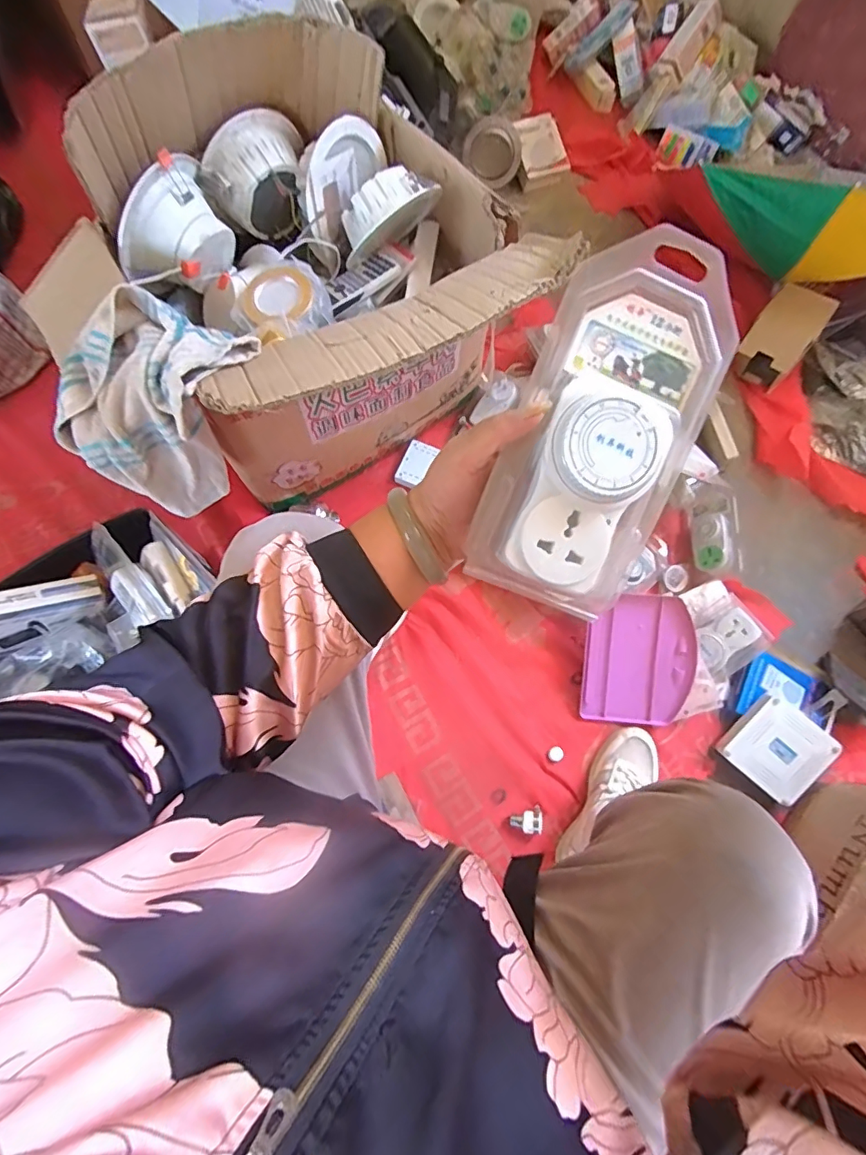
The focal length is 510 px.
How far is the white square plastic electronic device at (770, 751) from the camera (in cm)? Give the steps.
Opposite edges: (742, 716), (817, 781)
True size ≈ 15.3 cm
Apparent size = sqrt((817 - 742)^2 + (781 - 716)^2) = 99 px
Distance = focal length * true size / apparent size = 510 * 15.3 / 99 = 78.8 cm
